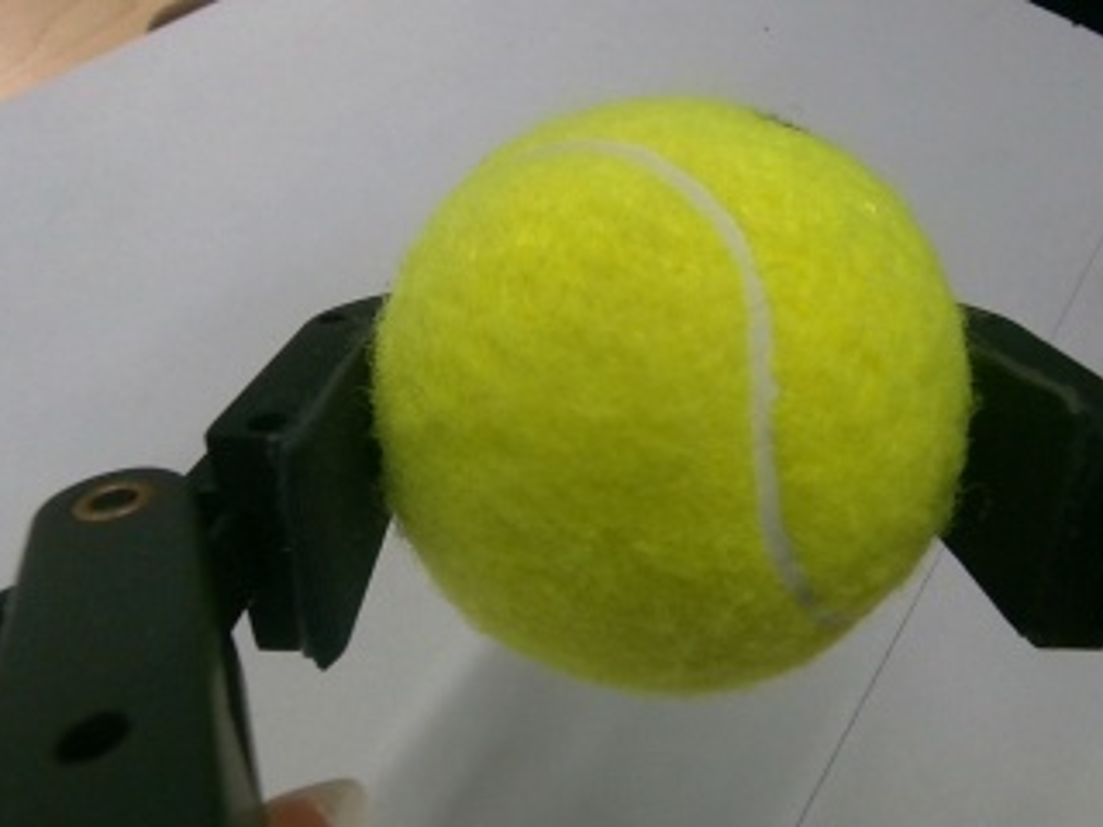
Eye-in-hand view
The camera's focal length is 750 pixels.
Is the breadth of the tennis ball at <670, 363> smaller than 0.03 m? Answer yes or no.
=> no
